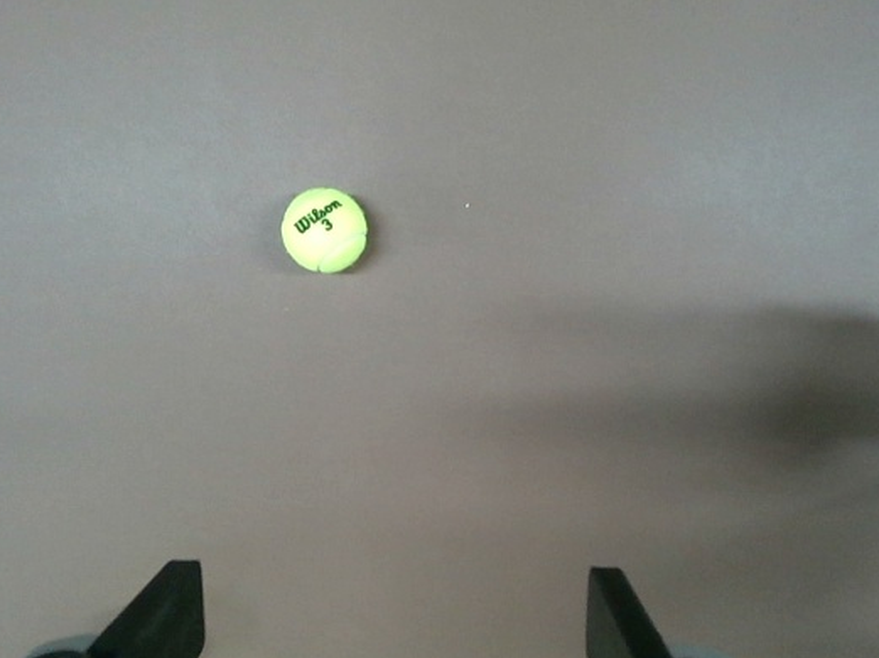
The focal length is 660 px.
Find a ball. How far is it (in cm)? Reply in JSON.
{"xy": [324, 226], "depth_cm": 51.2}
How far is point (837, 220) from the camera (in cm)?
58.6
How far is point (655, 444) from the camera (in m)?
0.62
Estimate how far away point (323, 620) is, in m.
0.64
